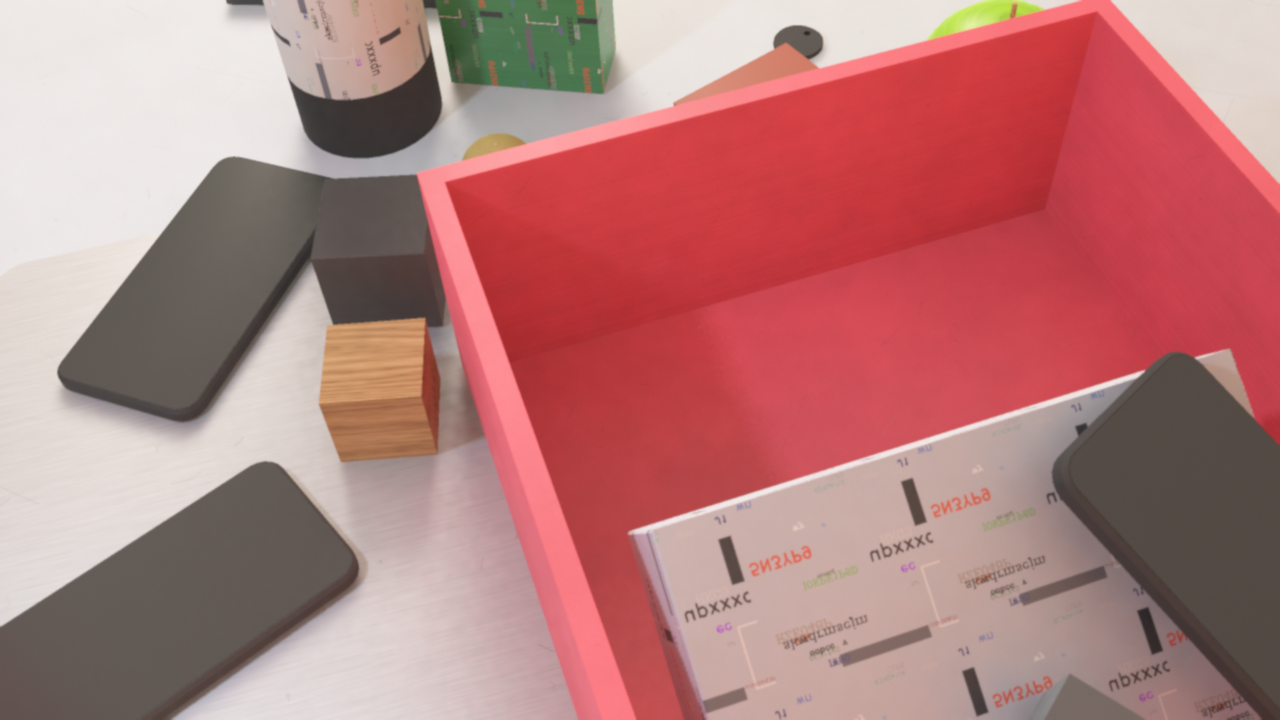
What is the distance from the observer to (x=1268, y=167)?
0.681 metres

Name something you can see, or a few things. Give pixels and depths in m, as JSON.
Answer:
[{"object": "block", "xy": [380, 390], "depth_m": 0.563}, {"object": "phone", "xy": [199, 291], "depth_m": 0.648}]

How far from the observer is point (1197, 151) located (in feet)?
1.750

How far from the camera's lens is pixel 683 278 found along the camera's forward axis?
615mm

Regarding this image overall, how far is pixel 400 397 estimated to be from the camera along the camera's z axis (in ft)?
1.837

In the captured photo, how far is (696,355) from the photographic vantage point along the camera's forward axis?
0.617 meters

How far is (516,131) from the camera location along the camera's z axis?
2.370 feet

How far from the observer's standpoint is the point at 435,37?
2.542 ft

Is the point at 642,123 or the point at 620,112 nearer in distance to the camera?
the point at 642,123

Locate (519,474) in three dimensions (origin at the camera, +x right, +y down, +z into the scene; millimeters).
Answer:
(-39, 37, 440)

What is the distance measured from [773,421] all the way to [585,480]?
0.086 meters

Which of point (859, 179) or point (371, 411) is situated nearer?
point (371, 411)

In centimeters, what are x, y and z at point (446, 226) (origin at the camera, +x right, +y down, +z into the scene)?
(-7.2, -5.0, 51.1)

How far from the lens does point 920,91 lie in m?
0.575

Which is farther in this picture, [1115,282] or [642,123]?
[1115,282]

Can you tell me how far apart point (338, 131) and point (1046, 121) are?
13.73 inches

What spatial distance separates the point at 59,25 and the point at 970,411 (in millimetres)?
567

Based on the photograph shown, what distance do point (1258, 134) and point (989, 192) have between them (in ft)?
0.542
